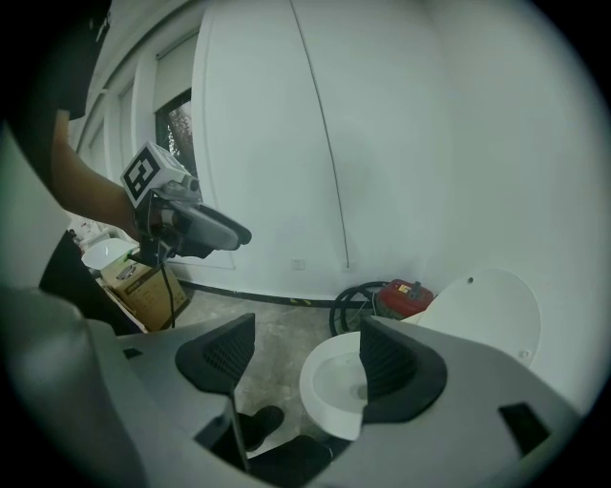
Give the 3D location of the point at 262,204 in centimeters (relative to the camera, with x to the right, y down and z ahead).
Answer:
(-25.6, -23.7, 79.8)

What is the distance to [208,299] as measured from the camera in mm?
1135

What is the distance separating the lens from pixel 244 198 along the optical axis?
792mm

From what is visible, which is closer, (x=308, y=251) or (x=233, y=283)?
(x=308, y=251)

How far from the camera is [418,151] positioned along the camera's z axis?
57.0cm

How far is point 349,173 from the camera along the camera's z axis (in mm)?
678

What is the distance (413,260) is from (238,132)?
1.33 m

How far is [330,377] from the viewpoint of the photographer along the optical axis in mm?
418

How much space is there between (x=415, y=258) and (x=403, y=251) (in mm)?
127

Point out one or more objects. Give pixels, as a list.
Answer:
- bowl (334, 381)

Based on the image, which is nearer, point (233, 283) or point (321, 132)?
point (321, 132)

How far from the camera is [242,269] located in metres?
1.03

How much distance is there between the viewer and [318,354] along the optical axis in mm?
434

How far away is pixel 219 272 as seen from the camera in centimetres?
108.0

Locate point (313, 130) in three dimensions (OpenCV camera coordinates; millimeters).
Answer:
(35, -567, 599)

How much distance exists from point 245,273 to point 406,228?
1.14 metres

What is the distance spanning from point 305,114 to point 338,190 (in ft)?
1.38
